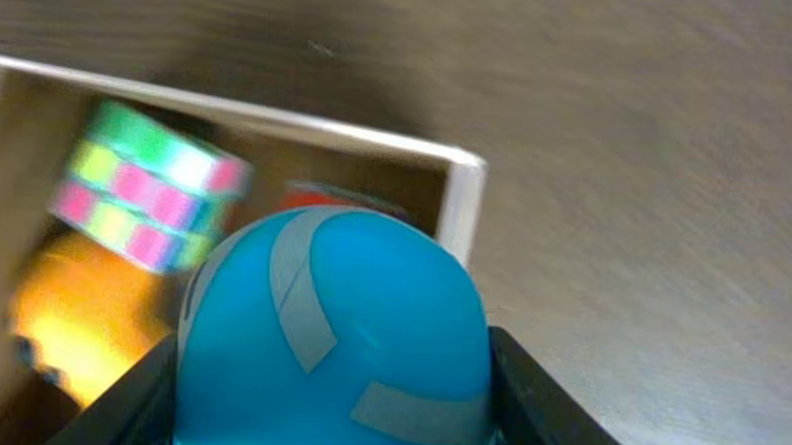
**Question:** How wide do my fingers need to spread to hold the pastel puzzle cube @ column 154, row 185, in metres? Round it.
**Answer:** 0.07

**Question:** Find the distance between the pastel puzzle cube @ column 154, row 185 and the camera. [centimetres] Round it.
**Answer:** 24

